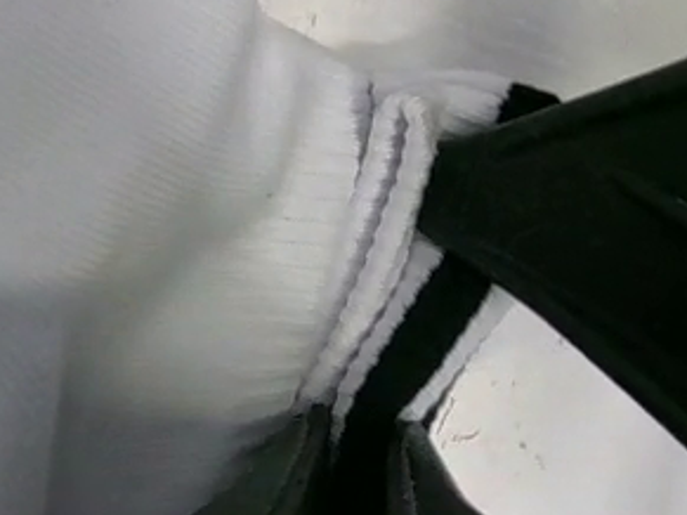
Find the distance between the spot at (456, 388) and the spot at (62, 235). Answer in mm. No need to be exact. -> 124
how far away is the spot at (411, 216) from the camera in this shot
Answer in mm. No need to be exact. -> 150
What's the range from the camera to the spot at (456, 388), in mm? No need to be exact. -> 215
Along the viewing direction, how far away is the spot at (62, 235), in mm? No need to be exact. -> 111
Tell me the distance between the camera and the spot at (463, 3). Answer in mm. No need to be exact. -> 173
